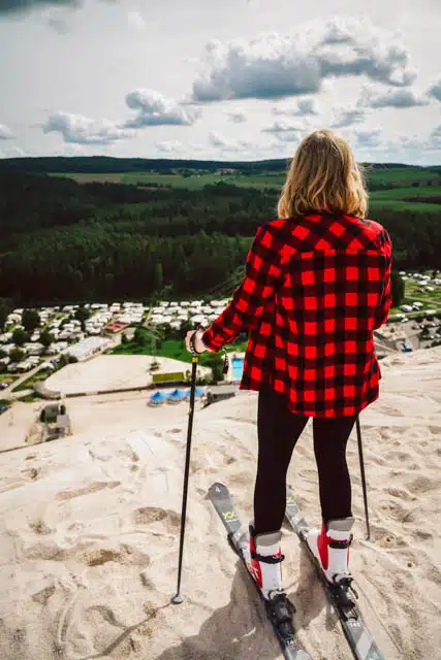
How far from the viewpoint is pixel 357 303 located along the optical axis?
2152mm

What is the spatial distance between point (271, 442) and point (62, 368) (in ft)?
155

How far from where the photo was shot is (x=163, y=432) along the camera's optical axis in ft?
18.9

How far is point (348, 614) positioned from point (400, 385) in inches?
182

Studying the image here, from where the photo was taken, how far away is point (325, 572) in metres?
2.78

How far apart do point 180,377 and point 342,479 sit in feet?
129

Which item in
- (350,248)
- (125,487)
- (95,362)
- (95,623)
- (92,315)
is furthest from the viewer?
(92,315)

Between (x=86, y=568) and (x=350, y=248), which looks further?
(x=86, y=568)

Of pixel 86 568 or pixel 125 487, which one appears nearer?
pixel 86 568

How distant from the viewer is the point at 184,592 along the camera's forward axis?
279 cm

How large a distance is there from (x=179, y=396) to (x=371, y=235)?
113 ft

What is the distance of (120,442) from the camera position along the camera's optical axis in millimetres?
5449

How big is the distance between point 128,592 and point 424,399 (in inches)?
173

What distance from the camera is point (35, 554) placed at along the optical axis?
3.11 metres

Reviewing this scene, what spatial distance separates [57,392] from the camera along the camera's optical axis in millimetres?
40438

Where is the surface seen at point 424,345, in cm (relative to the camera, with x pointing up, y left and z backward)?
(-150, -1917, -4653)

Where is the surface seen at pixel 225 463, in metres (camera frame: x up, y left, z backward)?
(-1.21, -0.05, -4.48)

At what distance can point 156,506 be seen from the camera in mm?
3664

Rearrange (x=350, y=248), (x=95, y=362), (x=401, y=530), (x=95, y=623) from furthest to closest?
(x=95, y=362), (x=401, y=530), (x=95, y=623), (x=350, y=248)

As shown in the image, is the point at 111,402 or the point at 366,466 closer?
the point at 366,466

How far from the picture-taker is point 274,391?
229cm

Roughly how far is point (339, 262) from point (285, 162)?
0.67 meters

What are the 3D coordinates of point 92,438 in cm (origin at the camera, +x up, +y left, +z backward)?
(-155, 182, -707)
